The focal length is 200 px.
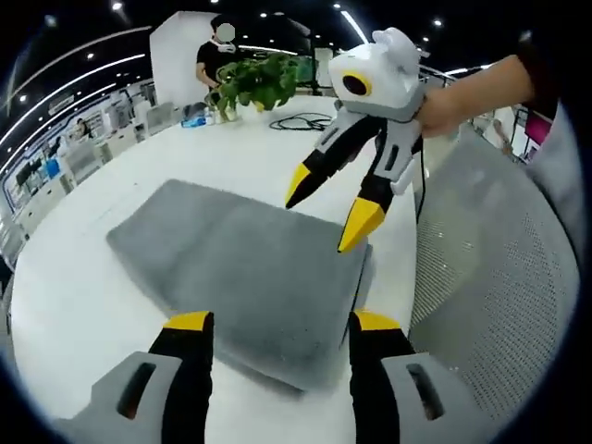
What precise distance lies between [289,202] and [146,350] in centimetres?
22.3

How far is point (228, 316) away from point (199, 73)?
1710mm

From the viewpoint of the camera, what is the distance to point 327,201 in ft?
0.966

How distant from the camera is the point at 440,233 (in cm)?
21.6

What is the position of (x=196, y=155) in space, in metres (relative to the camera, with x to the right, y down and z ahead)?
(-0.249, -0.188, 0.465)

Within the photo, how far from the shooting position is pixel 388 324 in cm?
8.3

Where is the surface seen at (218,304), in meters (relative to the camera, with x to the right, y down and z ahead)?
(-0.066, 0.074, 0.165)

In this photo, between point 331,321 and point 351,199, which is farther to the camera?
point 351,199

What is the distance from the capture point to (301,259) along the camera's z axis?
0.661 feet

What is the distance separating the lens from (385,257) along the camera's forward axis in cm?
21.2

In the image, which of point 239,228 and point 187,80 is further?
point 187,80

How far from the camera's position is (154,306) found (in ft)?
0.543

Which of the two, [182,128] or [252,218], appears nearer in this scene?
[252,218]

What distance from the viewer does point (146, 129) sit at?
1889 millimetres

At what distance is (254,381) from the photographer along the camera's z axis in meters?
0.120

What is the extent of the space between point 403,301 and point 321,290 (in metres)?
0.092

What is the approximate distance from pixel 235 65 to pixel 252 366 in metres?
0.882
